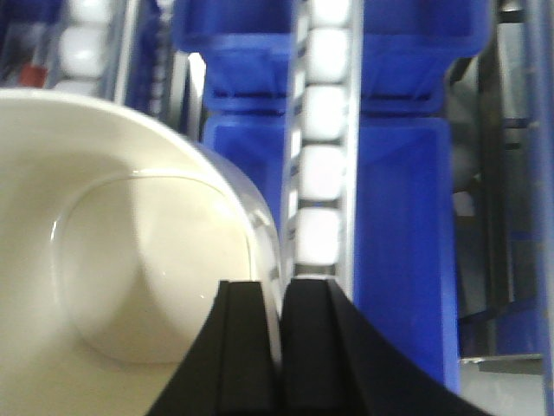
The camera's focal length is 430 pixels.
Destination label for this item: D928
distance from the point located at (131,261) to pixel (526,54)? Tell me briefly.
approx 29.0 centimeters
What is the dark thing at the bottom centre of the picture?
Part of the robot's gripper
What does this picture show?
A close-up of a round, cream-coloured object by a dark gripper, with blue bins and a row of white rollers blurred behind it.
Check whether pixel (202,156) lies at a greater depth than pixel (340,144). Return a boolean.
false
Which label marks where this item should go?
The item should go to D928.
With the point located at (131,261) as zero, what's the depth of pixel (526,54)? Tell me briefly.
It's 12.0 centimeters deeper.
whats closer to the camera pixel (338,345) or pixel (39,228)
Tell me briefly.
Going with pixel (338,345).
